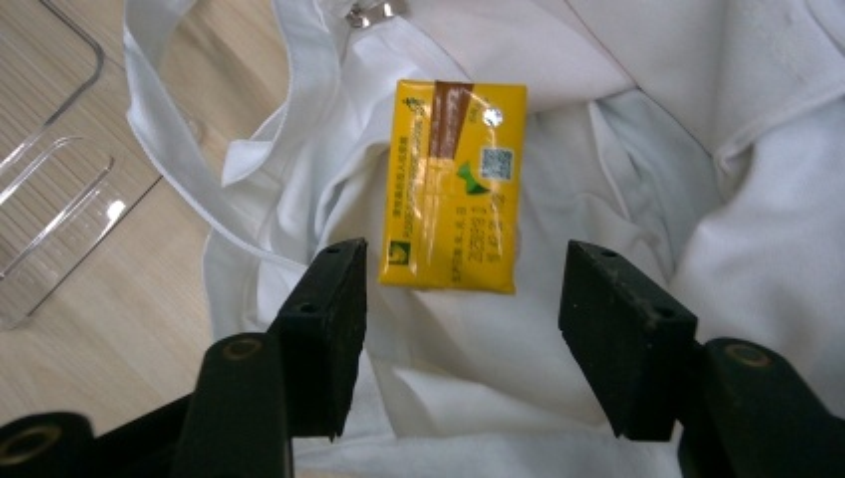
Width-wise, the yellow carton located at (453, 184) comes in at 3.8 centimetres.
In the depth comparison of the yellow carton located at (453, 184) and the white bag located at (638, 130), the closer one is the yellow carton.
